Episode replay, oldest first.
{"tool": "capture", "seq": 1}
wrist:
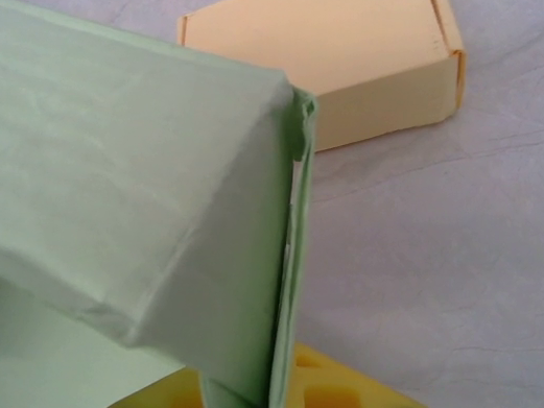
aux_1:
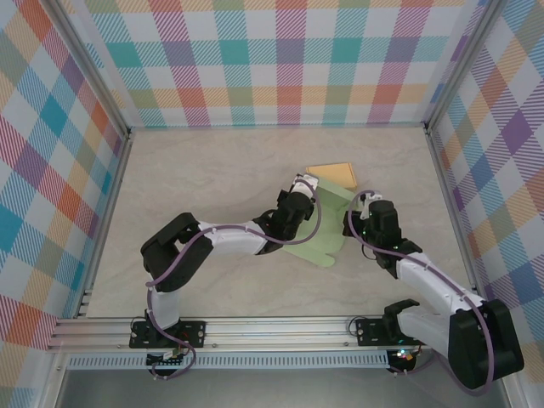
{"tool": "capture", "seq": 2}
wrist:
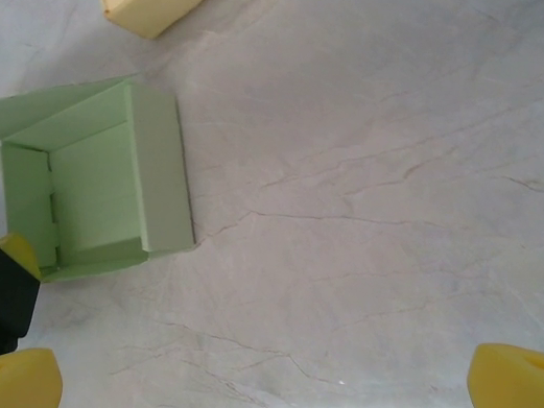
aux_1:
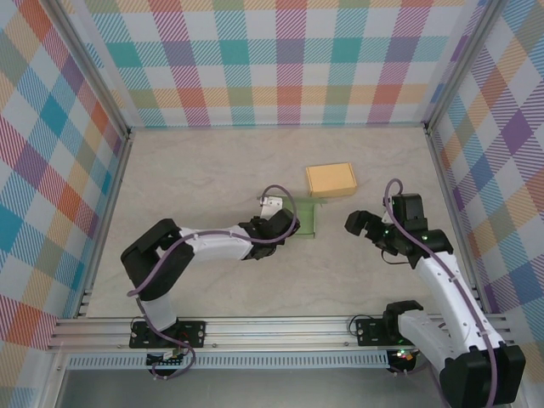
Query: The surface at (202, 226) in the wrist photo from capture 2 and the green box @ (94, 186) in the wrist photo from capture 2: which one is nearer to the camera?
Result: surface at (202, 226) in the wrist photo from capture 2
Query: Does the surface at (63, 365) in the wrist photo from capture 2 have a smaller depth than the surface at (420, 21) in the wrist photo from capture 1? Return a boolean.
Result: False
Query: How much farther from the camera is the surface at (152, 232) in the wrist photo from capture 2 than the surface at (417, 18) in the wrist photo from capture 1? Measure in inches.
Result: 1.5
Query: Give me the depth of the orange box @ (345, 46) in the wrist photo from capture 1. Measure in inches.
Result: 8.1
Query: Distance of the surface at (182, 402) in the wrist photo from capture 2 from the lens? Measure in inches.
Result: 10.7
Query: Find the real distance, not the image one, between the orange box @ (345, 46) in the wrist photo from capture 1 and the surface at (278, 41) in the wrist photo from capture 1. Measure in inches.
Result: 1.5
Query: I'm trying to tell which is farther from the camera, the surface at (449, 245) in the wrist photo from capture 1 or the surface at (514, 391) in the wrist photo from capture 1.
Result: surface at (449, 245) in the wrist photo from capture 1
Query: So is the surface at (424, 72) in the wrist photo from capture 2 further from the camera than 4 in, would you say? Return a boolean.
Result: True
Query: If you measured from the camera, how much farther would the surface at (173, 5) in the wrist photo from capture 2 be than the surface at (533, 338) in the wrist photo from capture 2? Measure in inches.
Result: 3.0
